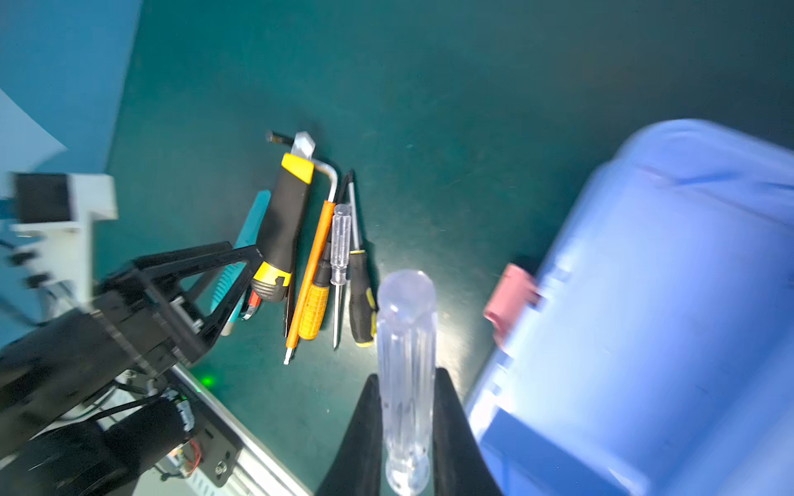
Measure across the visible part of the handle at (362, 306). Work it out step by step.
Actual size ≈ 8.6 cm
Edge pixels: (362, 250), (363, 346)
Size in the image = √((363 - 362)² + (346 - 250)²) = 96 px
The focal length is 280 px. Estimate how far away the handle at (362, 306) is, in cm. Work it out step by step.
Depth = focal length · actual size / size in the image = 280 · 8.6 / 96 = 25.1 cm
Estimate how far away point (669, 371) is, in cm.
20.7
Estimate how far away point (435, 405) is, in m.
0.072
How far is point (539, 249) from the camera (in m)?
0.227
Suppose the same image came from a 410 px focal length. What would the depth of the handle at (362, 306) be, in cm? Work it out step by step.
Depth = focal length · actual size / size in the image = 410 · 8.6 / 96 = 36.7 cm
